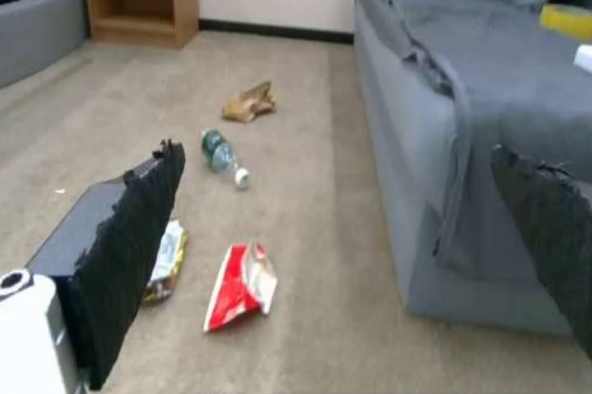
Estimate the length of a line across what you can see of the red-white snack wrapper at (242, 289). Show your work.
Actual size ≈ 9.8 cm
Edges: (216, 282), (272, 298)
Size in pixels = √((272 - 216)² + (298 - 282)²) = 58 px
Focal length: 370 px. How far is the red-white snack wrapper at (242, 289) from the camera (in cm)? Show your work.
Distance from the camera = focal length · actual size / size in pixels = 370 · 9.8 / 58 = 62.5 cm
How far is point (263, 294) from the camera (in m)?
0.63
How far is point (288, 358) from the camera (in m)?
0.56
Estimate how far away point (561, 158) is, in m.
0.46
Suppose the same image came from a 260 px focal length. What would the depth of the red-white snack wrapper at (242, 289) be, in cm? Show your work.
Distance from the camera = focal length · actual size / size in pixels = 260 · 9.8 / 58 = 43.9 cm
